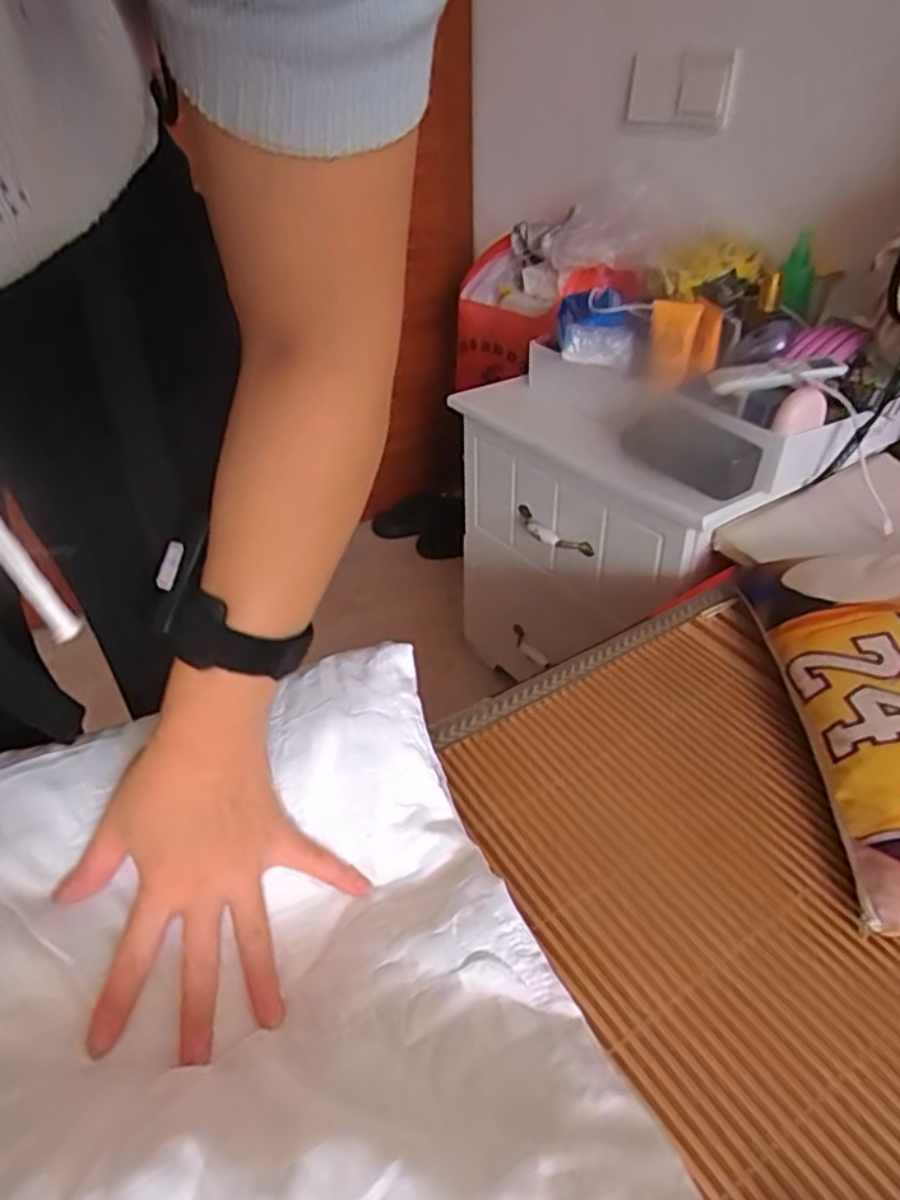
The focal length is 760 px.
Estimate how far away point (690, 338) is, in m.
0.89
